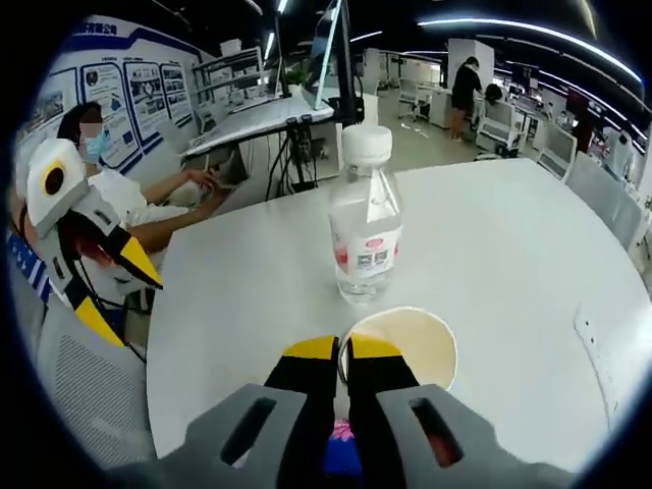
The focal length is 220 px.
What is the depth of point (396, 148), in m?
2.502
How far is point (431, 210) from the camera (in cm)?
33.8
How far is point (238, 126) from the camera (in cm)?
31.8
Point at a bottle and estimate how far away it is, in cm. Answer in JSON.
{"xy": [365, 221], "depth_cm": 13.9}
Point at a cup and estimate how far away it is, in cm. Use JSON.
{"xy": [408, 341], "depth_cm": 10.7}
